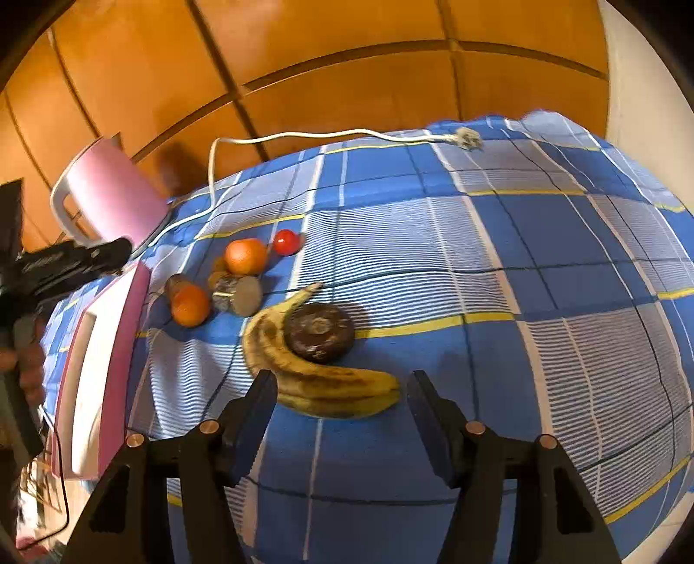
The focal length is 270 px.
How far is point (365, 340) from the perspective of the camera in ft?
0.580

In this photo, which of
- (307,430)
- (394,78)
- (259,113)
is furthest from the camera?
(259,113)

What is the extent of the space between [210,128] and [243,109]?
0.258 ft

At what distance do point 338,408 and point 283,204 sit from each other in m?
0.266

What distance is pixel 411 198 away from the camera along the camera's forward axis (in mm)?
257

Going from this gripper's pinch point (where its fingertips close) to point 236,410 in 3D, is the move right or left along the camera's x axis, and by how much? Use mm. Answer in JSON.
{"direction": "left", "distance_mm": 38}

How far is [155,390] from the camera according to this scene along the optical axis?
16.5 centimetres

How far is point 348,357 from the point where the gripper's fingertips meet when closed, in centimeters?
4.3

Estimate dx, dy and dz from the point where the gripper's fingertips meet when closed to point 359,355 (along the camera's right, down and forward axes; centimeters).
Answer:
(1.0, -0.3, 4.2)

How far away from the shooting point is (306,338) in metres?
0.165

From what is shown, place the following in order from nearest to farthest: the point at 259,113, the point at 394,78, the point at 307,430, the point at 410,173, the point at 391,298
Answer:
the point at 307,430 < the point at 391,298 < the point at 410,173 < the point at 394,78 < the point at 259,113

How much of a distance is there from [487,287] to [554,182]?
20.6 cm

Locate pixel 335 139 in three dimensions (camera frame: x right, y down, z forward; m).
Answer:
(-0.010, -0.282, 0.400)

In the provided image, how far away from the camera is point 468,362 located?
148mm

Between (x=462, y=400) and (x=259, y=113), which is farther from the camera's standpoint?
(x=259, y=113)

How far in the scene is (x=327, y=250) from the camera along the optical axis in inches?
9.52

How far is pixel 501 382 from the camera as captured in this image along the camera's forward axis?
133 mm

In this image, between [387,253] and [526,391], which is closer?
[526,391]

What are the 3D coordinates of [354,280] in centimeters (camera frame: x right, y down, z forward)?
(1.0, -1.8, 21.1)

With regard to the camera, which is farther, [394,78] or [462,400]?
[394,78]

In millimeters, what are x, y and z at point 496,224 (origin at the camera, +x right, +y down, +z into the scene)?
(142, -72, 208)

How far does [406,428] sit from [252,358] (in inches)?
4.07

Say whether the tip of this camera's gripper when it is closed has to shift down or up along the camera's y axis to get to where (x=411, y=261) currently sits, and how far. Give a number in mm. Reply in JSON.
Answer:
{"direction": "up", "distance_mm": 70}

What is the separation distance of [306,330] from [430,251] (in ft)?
0.395

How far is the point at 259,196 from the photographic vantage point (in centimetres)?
35.1

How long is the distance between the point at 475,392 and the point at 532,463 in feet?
0.273

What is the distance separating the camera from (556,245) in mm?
176
